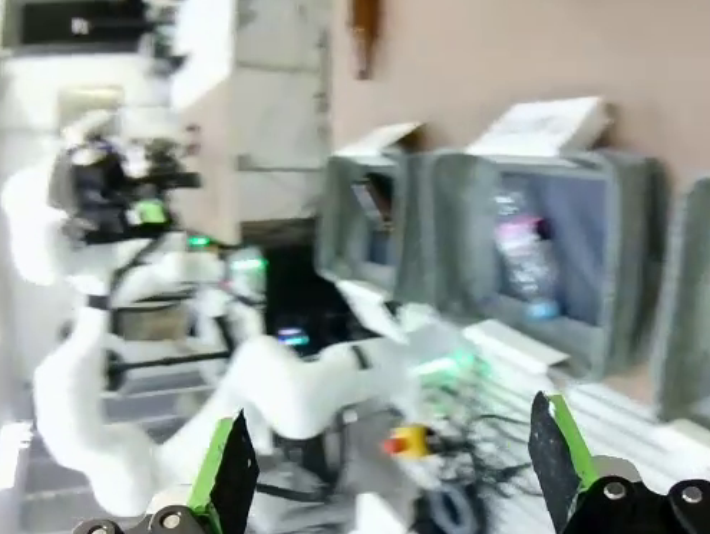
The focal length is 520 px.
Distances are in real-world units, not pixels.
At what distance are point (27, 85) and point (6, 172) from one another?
3.221ft

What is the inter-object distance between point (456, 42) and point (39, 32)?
19.224 ft

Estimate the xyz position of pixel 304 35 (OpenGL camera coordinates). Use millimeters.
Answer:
(-300, 1366, -2876)

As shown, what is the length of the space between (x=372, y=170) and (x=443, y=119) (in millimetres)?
209

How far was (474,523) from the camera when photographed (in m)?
0.93

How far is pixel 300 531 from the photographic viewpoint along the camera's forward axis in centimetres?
238.5

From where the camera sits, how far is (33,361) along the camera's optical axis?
4779mm

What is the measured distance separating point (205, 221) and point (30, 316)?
3.88m

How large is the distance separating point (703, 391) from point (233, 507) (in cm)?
45.4

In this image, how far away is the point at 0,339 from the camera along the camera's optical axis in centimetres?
399.9

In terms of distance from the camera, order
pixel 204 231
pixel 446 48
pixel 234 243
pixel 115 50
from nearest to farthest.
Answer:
pixel 446 48
pixel 234 243
pixel 204 231
pixel 115 50

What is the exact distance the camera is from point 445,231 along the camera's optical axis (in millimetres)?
678

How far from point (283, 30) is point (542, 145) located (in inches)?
107.05

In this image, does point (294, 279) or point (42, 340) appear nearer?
point (294, 279)

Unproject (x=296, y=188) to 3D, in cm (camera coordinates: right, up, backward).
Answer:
(-33.2, 44.2, -292.1)

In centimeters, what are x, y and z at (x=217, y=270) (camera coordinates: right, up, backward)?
(-53.7, -1.1, -199.6)

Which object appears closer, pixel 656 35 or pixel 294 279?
pixel 656 35

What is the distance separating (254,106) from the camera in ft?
9.05

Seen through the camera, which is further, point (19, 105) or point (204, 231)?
point (19, 105)

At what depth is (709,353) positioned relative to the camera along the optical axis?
39.4 centimetres

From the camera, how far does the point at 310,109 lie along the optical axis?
2.92m

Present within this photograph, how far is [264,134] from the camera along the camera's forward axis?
2.79 meters

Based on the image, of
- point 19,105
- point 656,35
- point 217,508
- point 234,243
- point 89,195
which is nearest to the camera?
point 217,508
